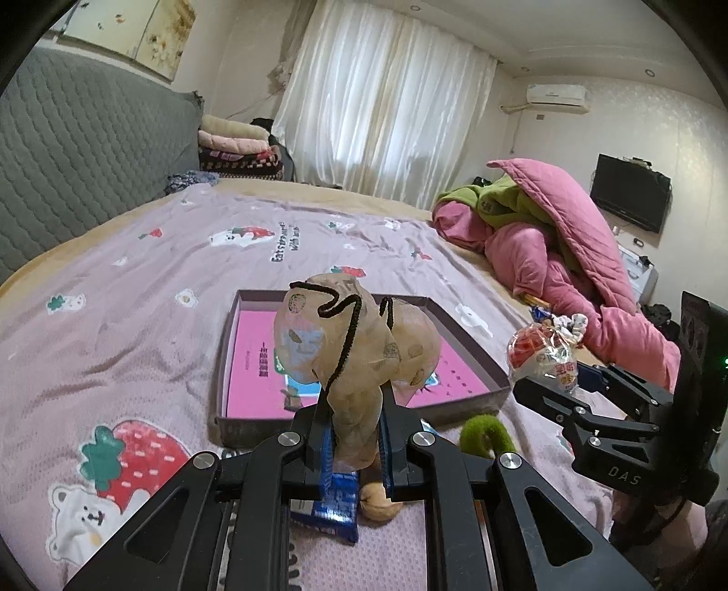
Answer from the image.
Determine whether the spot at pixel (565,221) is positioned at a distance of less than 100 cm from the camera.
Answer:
Yes
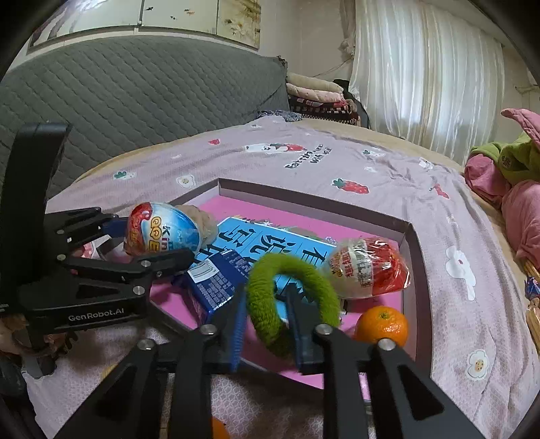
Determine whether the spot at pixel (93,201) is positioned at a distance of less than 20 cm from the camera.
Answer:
No
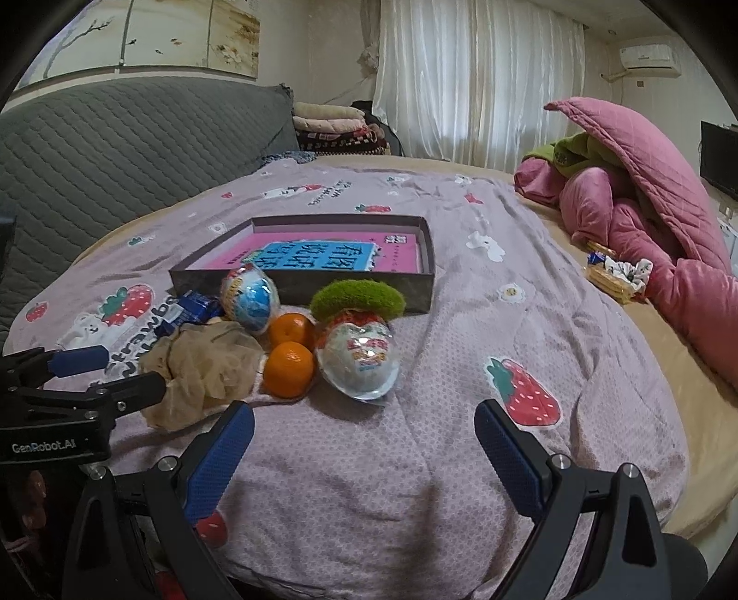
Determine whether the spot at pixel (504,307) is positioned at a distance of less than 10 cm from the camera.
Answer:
No
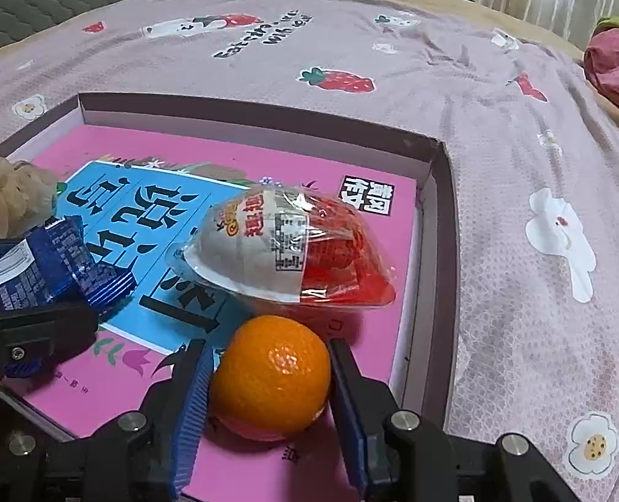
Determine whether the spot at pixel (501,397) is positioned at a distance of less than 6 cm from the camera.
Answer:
No
